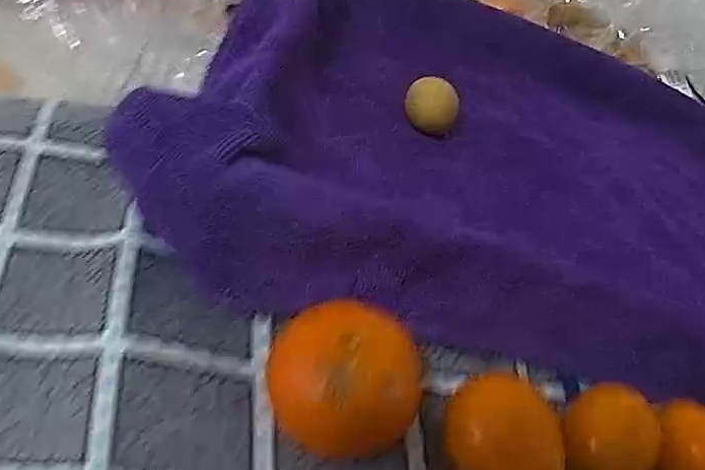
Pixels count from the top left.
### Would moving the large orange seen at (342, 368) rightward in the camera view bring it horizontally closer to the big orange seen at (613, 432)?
yes

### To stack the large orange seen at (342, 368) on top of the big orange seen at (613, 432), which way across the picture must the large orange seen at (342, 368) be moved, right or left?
right

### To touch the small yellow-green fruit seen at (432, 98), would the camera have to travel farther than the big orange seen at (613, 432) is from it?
yes

